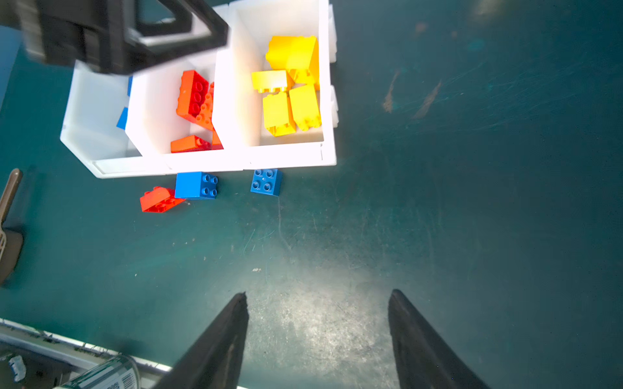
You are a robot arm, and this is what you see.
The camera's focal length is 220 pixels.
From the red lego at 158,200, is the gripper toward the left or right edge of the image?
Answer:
right
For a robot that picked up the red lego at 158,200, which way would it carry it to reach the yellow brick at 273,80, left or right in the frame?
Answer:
right
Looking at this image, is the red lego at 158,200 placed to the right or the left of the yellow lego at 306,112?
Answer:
left
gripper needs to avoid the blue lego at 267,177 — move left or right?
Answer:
right
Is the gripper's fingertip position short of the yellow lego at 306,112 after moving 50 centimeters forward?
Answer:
no
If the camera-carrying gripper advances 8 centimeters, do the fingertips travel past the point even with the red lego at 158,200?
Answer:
no
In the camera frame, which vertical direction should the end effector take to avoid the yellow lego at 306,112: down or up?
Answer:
down
